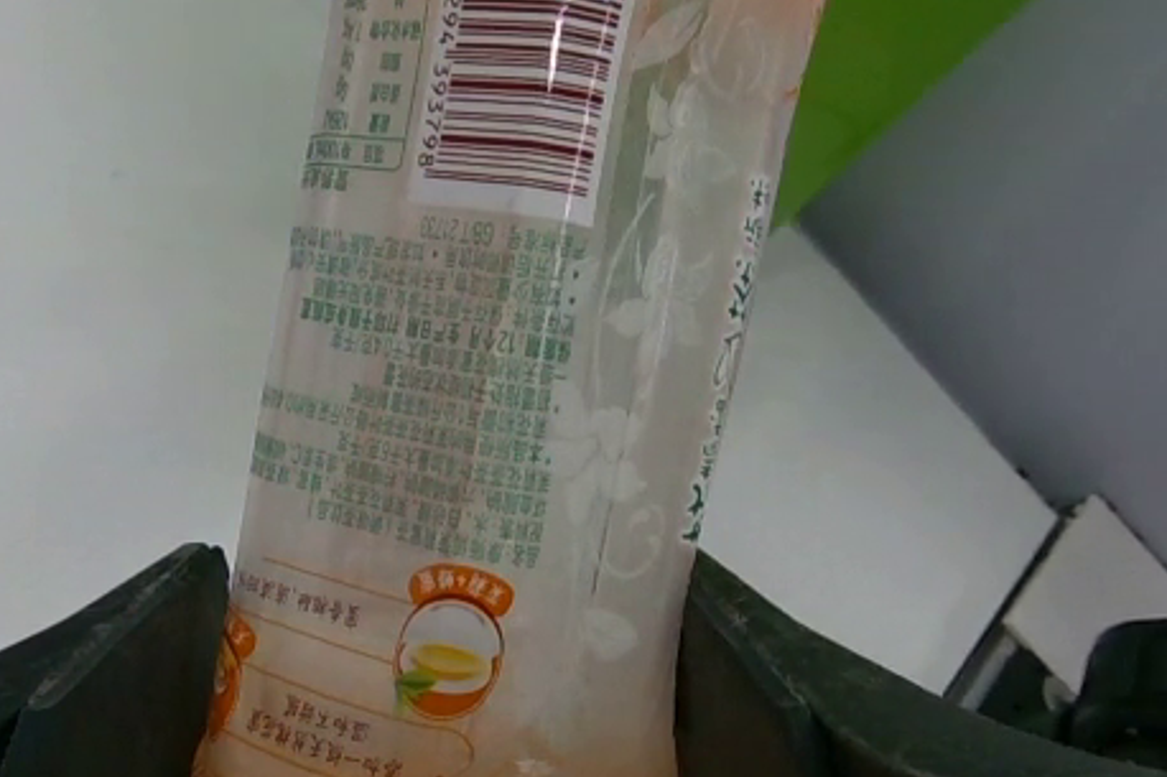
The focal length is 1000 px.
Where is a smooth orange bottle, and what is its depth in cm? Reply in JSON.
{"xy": [500, 406], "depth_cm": 10.9}
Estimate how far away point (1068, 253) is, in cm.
70.5
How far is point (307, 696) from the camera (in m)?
0.111
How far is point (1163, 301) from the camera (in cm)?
67.8
